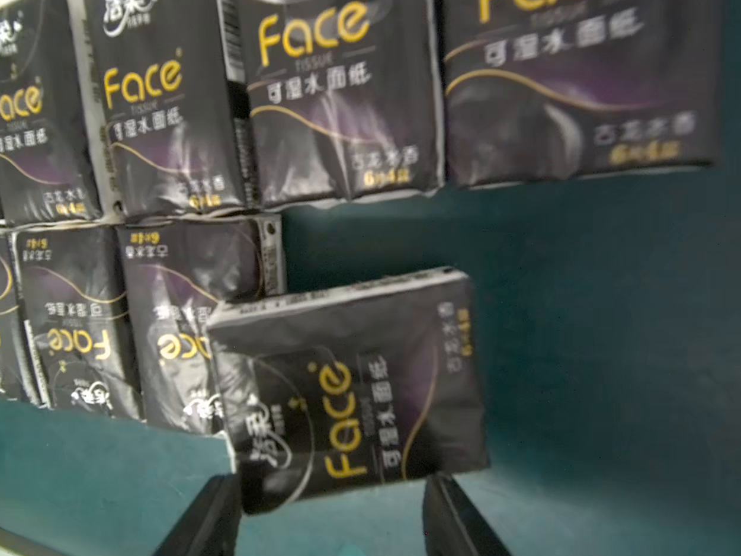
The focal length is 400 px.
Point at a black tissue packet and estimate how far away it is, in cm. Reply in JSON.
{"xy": [346, 367], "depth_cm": 9.0}
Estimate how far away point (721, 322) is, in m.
0.092
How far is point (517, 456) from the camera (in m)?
0.113
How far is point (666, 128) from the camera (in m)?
0.073
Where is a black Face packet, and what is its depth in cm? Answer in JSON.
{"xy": [192, 265], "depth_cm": 11.4}
